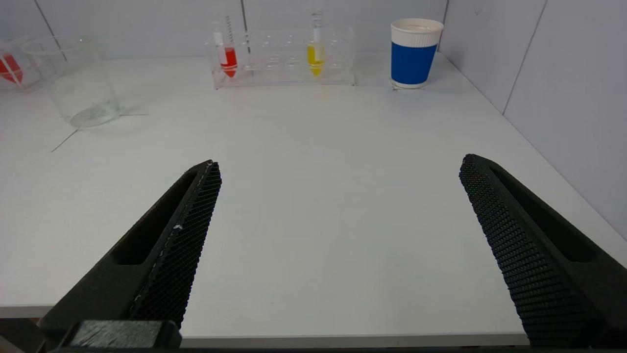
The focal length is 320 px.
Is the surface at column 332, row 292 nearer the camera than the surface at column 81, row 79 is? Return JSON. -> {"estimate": true}
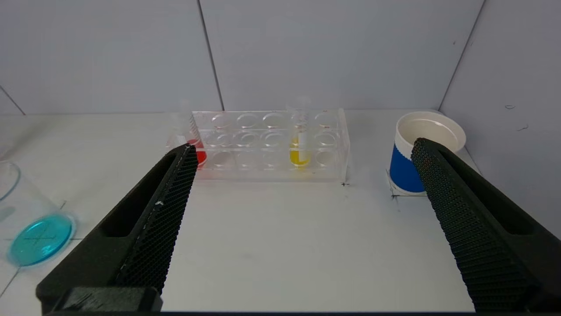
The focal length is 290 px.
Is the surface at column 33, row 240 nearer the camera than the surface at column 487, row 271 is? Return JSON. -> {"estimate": false}
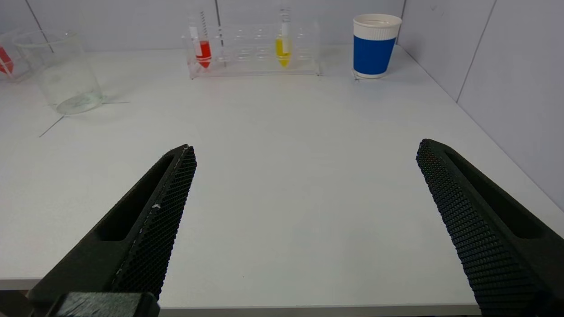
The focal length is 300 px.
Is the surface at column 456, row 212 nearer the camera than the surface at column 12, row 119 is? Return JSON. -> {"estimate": true}
